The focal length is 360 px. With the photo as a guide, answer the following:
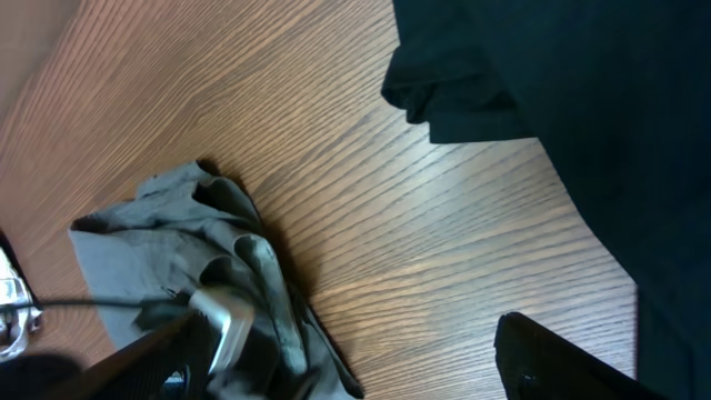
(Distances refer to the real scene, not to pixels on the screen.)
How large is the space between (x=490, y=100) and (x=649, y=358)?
204mm

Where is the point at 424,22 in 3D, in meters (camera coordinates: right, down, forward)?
(0.046, -0.110, 0.225)

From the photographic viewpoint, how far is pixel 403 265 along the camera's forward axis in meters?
0.299

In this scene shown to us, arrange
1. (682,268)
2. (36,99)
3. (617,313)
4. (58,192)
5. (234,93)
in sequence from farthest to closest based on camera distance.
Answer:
(58,192) → (36,99) → (234,93) → (617,313) → (682,268)

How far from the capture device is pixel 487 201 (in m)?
0.260

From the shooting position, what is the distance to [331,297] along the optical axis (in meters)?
0.337

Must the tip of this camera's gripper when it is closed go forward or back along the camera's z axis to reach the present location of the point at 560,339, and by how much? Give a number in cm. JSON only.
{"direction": "back", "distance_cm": 2.1}

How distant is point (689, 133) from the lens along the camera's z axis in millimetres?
190

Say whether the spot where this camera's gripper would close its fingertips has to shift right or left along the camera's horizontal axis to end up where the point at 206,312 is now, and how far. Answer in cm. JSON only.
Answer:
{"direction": "left", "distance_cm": 9.7}

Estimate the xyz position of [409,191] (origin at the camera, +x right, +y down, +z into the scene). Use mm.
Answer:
(44, -5, 281)

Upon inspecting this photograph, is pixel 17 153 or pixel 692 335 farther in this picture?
pixel 17 153

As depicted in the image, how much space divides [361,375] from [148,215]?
25.7 cm

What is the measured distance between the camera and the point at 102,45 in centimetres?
37.0

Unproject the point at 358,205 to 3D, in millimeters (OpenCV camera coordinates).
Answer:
(5, 5, 301)

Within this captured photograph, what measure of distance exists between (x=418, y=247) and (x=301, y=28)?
7.71 inches

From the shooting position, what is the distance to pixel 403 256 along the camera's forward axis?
29.7 cm

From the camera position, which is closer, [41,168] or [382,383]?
[382,383]

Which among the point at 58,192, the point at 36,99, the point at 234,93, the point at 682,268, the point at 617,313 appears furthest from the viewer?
the point at 58,192

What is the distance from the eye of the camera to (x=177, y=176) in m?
0.343

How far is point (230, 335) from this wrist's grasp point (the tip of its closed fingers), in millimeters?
177

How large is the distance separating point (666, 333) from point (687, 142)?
0.125m

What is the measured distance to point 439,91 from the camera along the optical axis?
0.761ft

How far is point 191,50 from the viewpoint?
32.8 centimetres

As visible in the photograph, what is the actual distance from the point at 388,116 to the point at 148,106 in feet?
0.841

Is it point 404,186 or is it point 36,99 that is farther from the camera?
point 36,99

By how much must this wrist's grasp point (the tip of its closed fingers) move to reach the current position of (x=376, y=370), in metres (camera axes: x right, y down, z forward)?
(0.023, 0.127, 0.244)

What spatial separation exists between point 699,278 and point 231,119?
14.04 inches
